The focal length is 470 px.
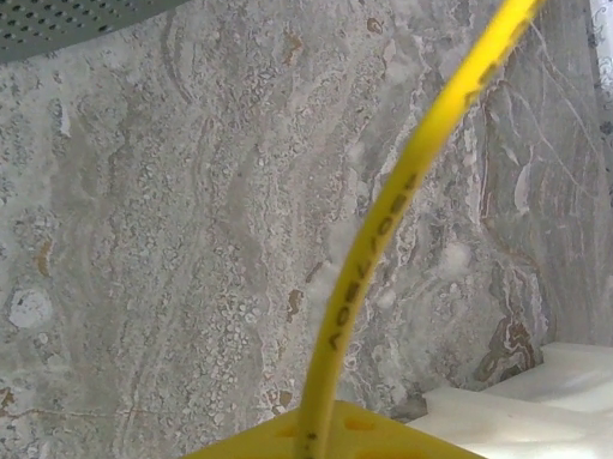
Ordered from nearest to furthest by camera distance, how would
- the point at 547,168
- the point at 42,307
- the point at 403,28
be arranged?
the point at 42,307 → the point at 403,28 → the point at 547,168

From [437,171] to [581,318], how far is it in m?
0.144

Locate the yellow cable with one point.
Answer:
(403,188)

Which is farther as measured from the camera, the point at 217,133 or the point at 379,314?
the point at 379,314

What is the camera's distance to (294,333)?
16.9 cm

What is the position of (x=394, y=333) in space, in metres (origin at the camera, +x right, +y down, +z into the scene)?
(0.037, 0.044, 0.194)

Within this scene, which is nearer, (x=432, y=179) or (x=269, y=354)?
(x=269, y=354)

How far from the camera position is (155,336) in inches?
5.62

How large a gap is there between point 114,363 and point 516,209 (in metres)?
0.211

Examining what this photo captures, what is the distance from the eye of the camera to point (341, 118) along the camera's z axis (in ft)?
0.629

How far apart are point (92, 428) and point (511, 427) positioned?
13.0 cm

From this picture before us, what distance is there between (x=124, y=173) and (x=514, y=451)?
0.469 ft

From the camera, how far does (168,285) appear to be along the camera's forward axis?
14.7 centimetres

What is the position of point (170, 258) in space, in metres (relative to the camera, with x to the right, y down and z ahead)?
(-0.043, 0.009, 0.148)

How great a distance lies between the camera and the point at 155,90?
0.498 ft

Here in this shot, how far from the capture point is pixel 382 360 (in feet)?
0.620

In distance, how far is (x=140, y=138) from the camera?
0.484 feet

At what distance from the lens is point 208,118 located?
0.526ft
